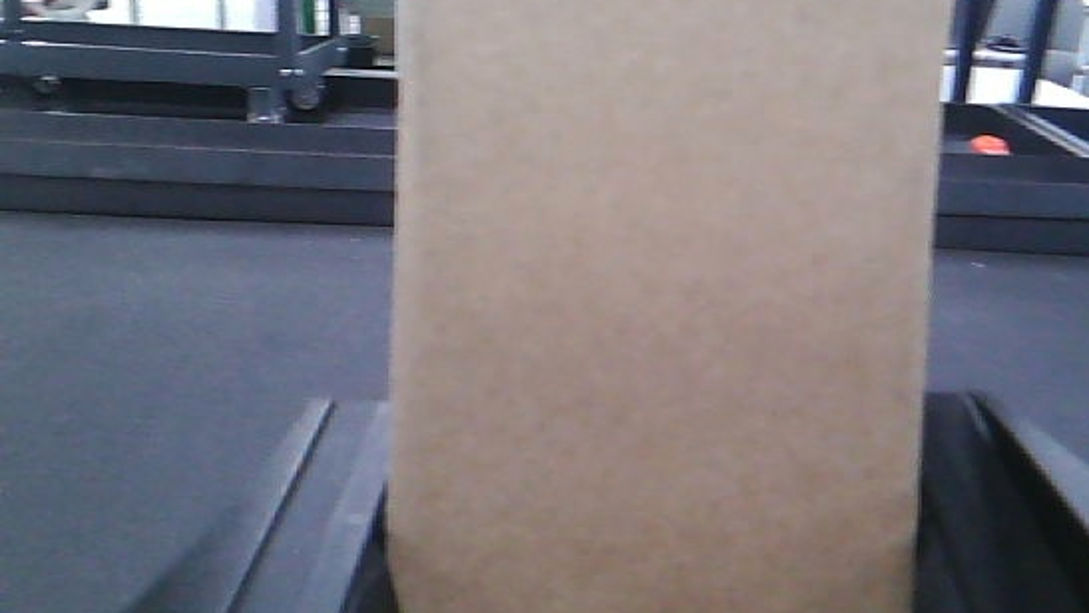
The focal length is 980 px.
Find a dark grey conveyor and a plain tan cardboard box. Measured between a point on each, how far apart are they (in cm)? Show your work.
Dark grey conveyor: at (162, 347), depth ≈ 78.5 cm
Plain tan cardboard box: at (661, 205), depth ≈ 9.2 cm
Offset across the image ≈ 39.6 cm
Depth offset = 78.5 − 9.2 = 69.3 cm
Straight-line distance = √(offset across the image² + depth offset²) = √(39.6² + 69.3²) = 79.8 cm
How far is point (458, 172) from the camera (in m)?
0.091
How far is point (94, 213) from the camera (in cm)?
110.0
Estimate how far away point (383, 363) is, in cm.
76.1
